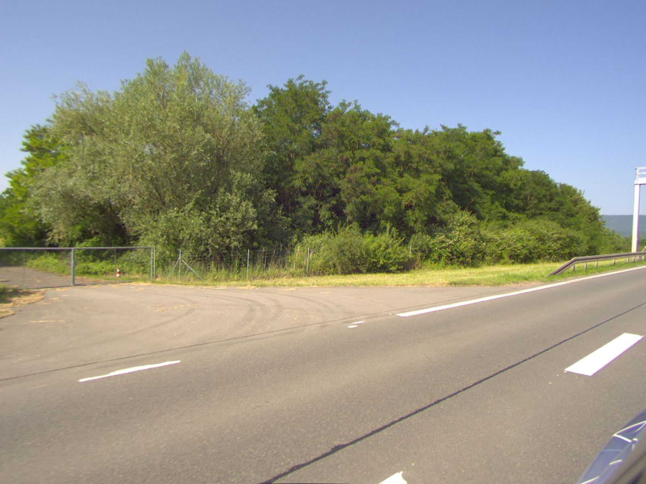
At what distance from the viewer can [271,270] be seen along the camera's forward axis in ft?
67.6

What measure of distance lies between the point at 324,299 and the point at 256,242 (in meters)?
11.2

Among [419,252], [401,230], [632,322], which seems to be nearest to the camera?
[632,322]

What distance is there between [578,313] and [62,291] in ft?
54.0

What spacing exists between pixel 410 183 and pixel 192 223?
14.3 m

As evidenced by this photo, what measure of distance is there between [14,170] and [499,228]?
4086cm

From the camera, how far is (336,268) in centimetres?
2269

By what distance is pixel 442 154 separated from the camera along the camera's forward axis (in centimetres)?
3135

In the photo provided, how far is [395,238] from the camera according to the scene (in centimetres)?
2501

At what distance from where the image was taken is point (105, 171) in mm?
20124

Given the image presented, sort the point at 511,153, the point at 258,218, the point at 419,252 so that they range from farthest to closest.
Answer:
the point at 511,153, the point at 419,252, the point at 258,218

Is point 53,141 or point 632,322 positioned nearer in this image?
point 632,322

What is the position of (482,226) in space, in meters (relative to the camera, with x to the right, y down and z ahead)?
(11.75, -1.11, 30.22)

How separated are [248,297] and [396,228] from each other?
61.3ft

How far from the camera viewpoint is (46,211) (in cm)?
2124

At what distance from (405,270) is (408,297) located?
620 inches

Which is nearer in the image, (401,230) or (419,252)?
(419,252)

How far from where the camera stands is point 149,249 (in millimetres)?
19872

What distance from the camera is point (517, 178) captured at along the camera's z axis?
37094 mm

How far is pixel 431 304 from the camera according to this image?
379 inches

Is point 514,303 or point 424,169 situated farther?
point 424,169

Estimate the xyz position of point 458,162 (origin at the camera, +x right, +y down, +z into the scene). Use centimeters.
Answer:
(1080, -610, 3251)

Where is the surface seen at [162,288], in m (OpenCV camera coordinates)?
(-6.46, 1.78, 15.81)
